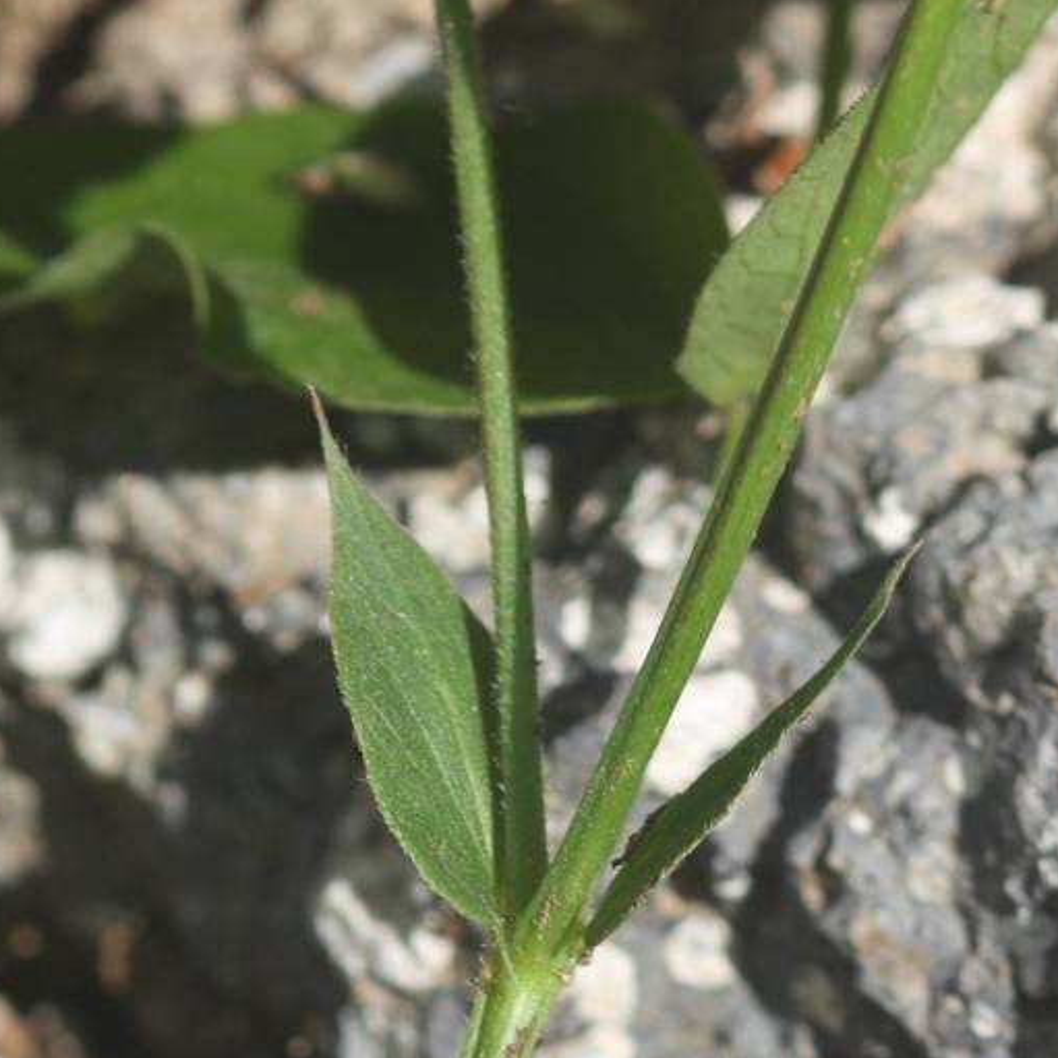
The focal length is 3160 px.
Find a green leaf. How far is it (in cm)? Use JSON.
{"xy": [413, 690], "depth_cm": 19.2}
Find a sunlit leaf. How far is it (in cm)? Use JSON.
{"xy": [721, 783], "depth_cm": 18.5}
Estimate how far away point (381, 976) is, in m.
0.23
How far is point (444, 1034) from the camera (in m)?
0.23
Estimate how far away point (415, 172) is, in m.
0.25
